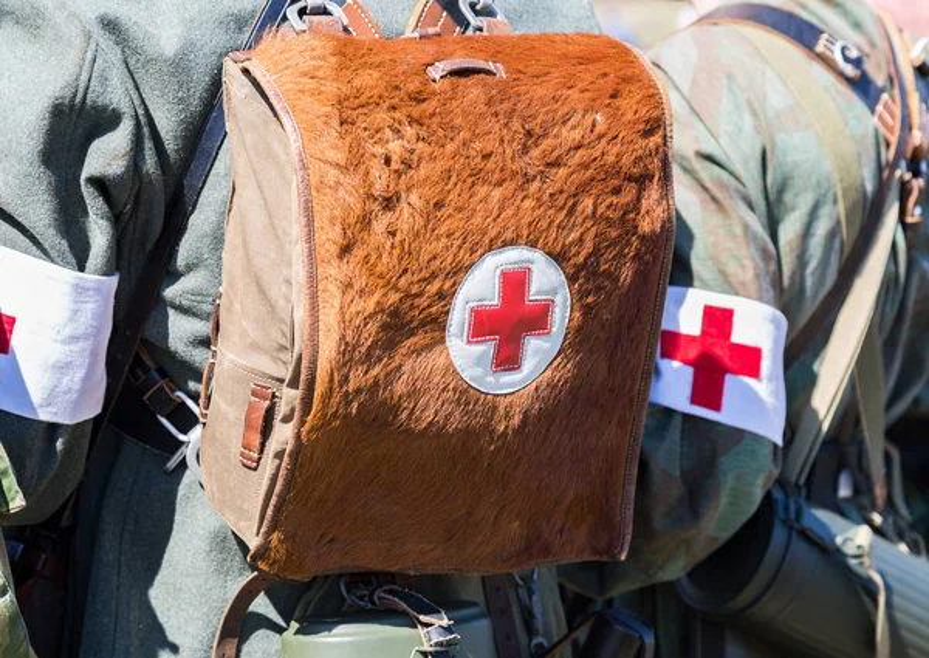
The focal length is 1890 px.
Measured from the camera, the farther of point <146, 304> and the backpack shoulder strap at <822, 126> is the backpack shoulder strap at <822, 126>.
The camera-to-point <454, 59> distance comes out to 1.2 m.
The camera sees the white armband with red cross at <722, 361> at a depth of 1.4 m.
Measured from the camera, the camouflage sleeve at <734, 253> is 1.4 m away.
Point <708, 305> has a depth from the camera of 1.4 m.
